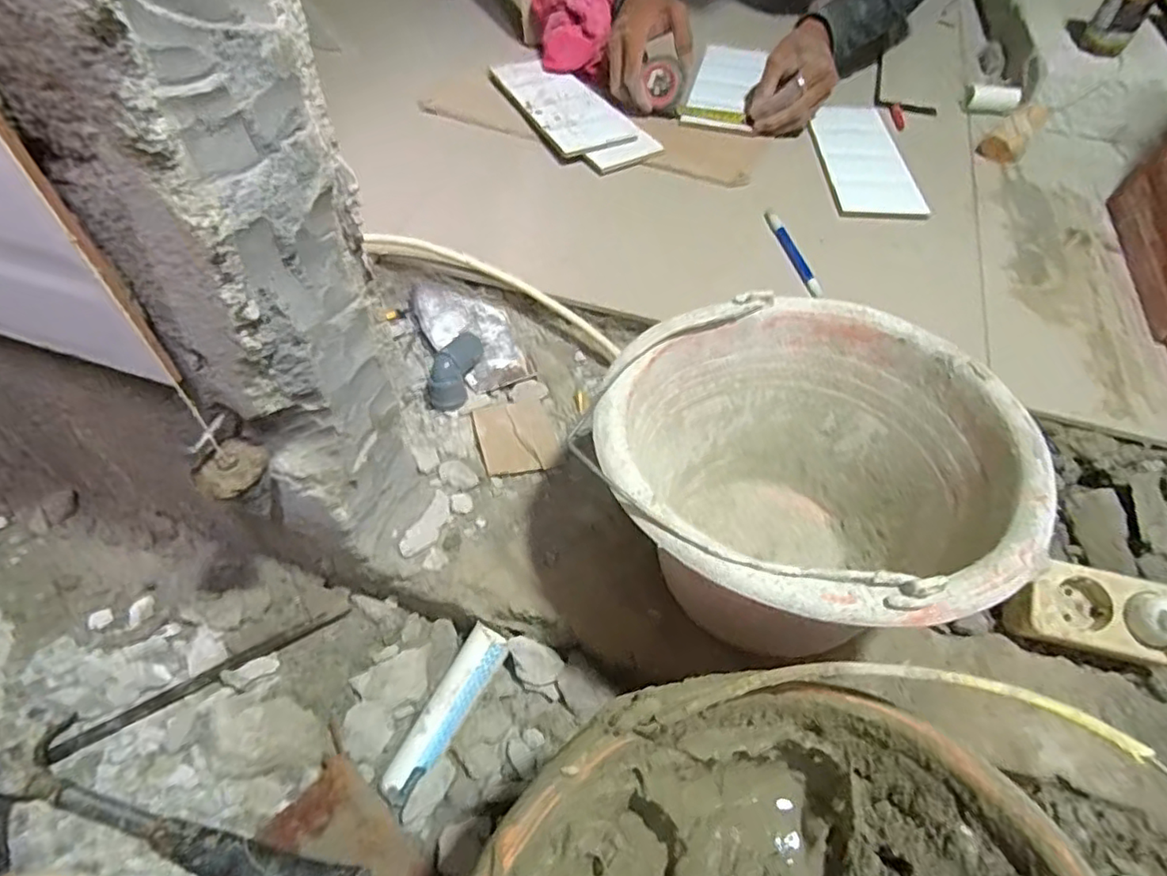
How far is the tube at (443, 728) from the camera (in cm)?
47.3
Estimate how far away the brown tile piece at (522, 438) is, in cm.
55.8
